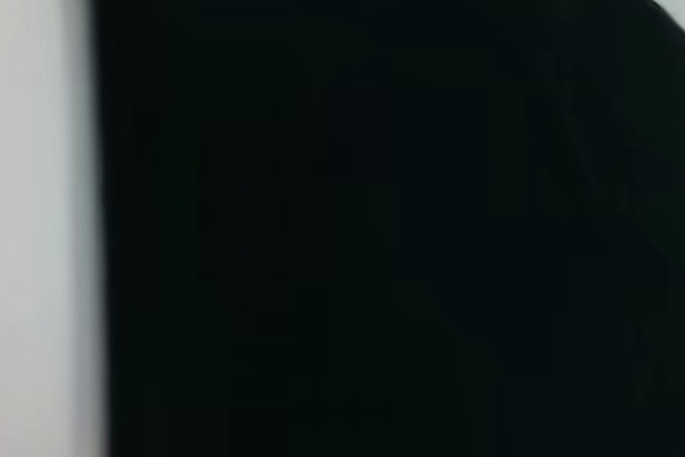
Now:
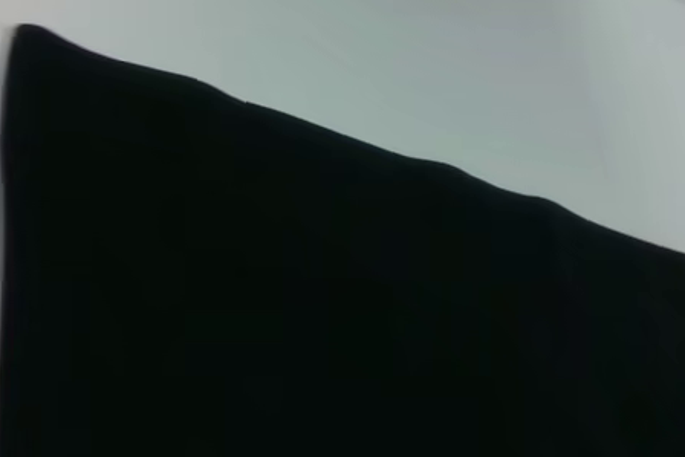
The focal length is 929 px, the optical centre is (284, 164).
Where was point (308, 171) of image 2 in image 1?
out of view
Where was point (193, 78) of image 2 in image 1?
out of view
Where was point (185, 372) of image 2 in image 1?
[250, 2]
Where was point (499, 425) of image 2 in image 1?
[501, 107]
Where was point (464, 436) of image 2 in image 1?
[473, 109]
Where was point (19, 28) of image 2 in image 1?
out of view
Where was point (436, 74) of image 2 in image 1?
out of view
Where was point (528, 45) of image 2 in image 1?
out of view
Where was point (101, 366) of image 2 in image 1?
out of view
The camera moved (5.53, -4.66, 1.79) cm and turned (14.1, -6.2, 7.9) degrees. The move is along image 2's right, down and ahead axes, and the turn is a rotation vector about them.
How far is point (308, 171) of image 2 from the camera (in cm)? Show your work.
In image 1: out of view, so can't triangulate
Depth by eye: about 42.7 cm
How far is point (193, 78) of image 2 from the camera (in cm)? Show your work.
In image 1: out of view, so can't triangulate
Depth by eye: about 43.5 cm
